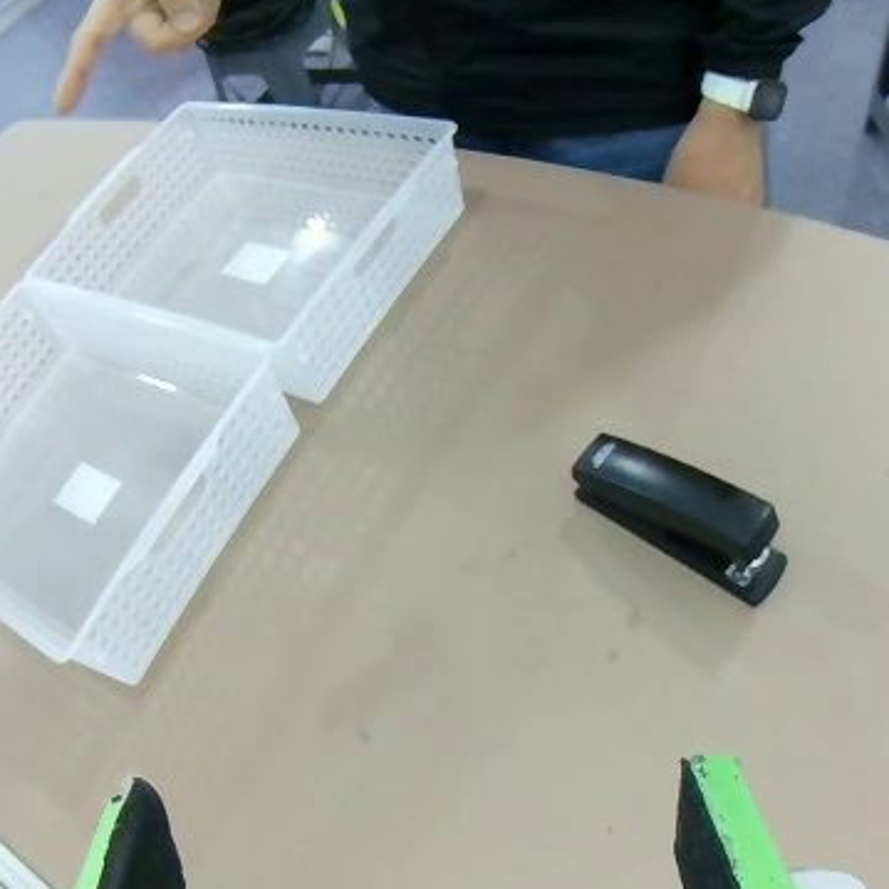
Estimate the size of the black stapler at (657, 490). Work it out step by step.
Real size ≈ 11.8 cm
Edges: (587, 448), (784, 568)
Apparent size = √((784 − 587)² + (568 − 448)²) = 231 px
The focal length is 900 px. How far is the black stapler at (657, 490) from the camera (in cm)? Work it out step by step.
Distance = focal length × real size ÷ apparent size = 900 × 11.8 ÷ 231 = 46.0 cm
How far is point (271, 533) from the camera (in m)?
0.53
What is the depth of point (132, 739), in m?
0.49
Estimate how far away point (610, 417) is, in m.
0.52
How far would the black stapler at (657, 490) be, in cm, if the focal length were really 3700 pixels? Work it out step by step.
Distance = focal length × real size ÷ apparent size = 3700 × 11.8 ÷ 231 = 189.0 cm
